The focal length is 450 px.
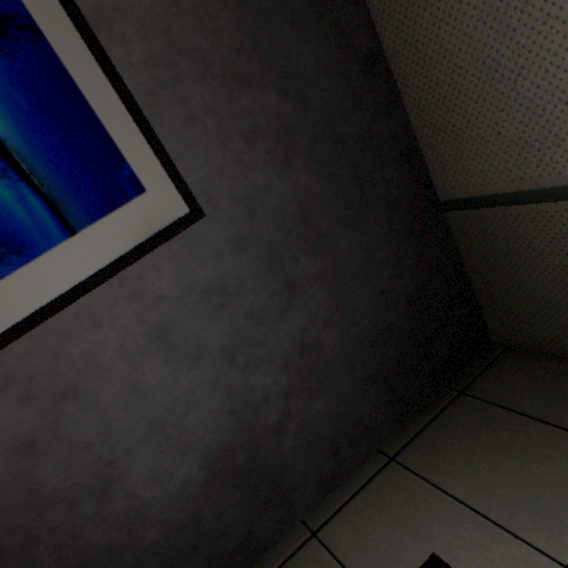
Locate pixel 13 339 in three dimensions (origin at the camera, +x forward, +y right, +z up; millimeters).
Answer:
(1374, -831, -176)

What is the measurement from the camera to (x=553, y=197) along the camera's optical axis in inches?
66.5

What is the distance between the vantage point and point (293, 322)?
1.84m

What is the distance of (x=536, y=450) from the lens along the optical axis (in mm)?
1672

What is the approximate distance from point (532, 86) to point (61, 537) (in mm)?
2190

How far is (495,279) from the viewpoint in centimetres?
211

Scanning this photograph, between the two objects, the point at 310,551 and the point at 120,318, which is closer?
the point at 120,318

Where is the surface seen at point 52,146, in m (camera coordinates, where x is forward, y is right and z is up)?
(1.42, -0.69, 0.40)

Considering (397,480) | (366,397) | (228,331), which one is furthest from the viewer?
(366,397)

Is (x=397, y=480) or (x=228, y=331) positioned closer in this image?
(x=228, y=331)

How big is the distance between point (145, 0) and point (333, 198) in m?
0.90

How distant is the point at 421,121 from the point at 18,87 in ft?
4.80

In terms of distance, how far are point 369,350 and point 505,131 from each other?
0.99 meters

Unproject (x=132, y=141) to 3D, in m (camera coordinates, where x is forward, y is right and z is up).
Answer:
(1.52, -0.49, 0.45)

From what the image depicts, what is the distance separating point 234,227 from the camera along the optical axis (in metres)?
1.70

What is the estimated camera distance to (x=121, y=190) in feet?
4.96

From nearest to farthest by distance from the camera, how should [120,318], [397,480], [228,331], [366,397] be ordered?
[120,318]
[228,331]
[397,480]
[366,397]

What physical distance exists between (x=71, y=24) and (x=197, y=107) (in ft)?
1.35

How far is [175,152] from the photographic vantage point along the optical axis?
5.22 feet

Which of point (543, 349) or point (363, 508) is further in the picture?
point (543, 349)

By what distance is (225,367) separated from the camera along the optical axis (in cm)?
172

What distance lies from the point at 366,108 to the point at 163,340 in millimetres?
1222

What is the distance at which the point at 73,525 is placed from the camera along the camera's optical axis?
4.91ft
